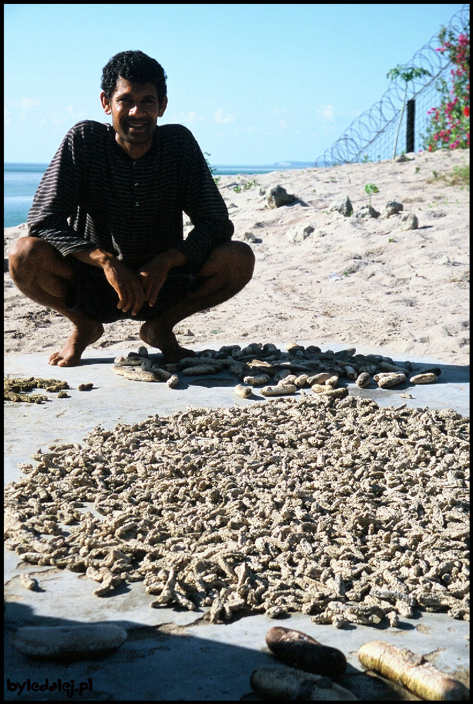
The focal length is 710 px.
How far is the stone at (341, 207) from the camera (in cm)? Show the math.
Opposite edges: (327, 210), (353, 210)
Actual size: about 27.5 cm
Size in the image = 353 - 327 = 26 px
Depth = focal length * actual size / size in the image = 710 * 27.5 / 26 = 751.0 cm
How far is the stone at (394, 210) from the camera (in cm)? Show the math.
Opposite edges: (382, 214), (403, 206)
Actual size: about 23.3 cm
Size in the image = sqrt((403 - 382)^2 + (214 - 206)^2) = 22 px
Depth = focal length * actual size / size in the image = 710 * 23.3 / 22 = 752.0 cm
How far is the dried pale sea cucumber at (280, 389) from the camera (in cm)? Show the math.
Opposite edges: (259, 392), (296, 389)
Actual size: about 17.8 cm
Size in the image = sqrt((296 - 259)^2 + (392 - 389)^2) = 37 px
Depth = focal length * actual size / size in the image = 710 * 17.8 / 37 = 341.6 cm
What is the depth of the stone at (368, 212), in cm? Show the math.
Opposite edges: (355, 213), (379, 214)
Actual size: about 25.6 cm
Size in the image = sqrt((379 - 355)^2 + (214 - 213)^2) = 24 px
Depth = focal length * actual size / size in the image = 710 * 25.6 / 24 = 757.3 cm
